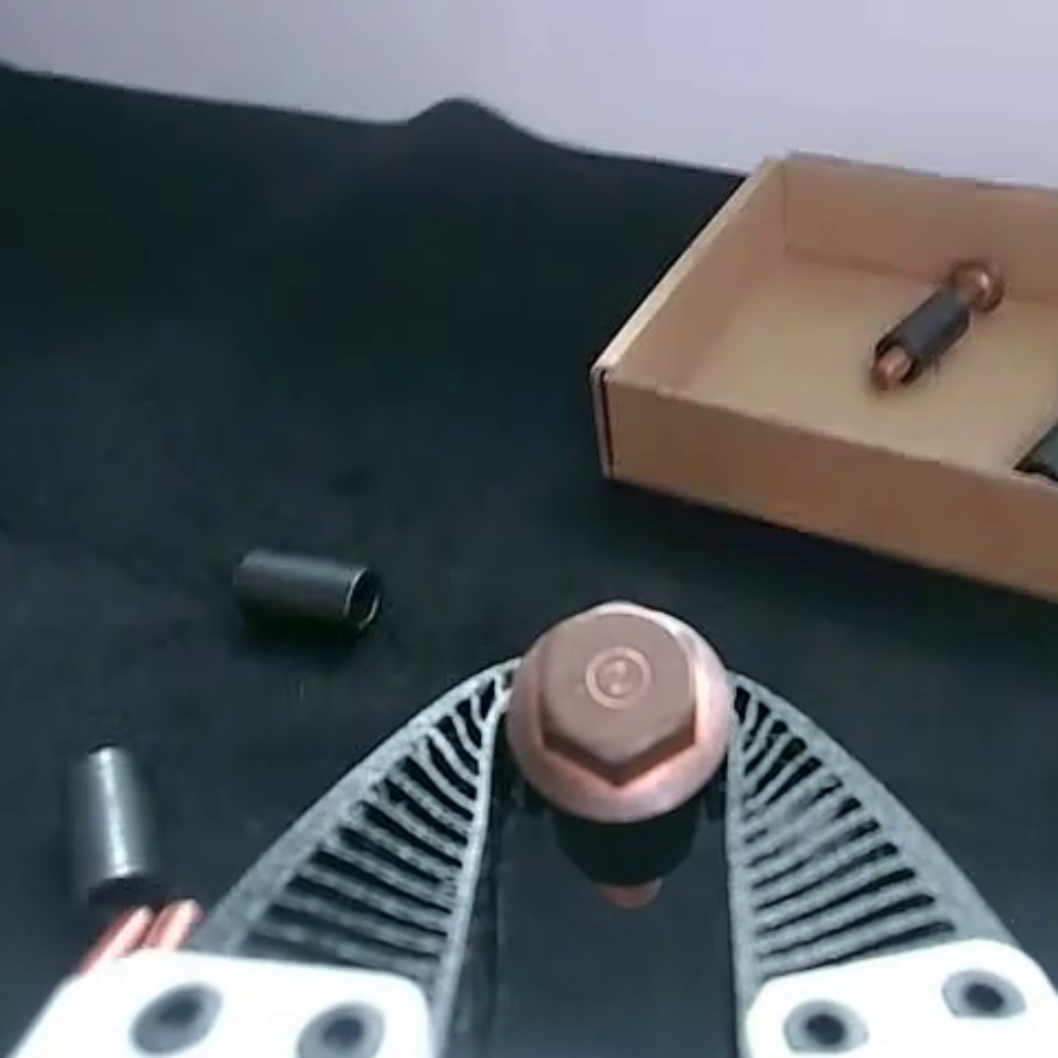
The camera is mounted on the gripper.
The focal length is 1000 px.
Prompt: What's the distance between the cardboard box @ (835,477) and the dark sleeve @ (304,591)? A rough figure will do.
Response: Roughly 14cm in a straight line.

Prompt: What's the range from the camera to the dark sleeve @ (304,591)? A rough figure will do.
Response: Close to 26cm.

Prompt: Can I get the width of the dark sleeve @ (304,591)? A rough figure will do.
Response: I'd put it at 2cm.

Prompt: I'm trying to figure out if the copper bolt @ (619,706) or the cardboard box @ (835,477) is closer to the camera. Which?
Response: It looks like the copper bolt is nearer.

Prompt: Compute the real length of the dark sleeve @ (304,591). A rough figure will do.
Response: That's around 4cm.

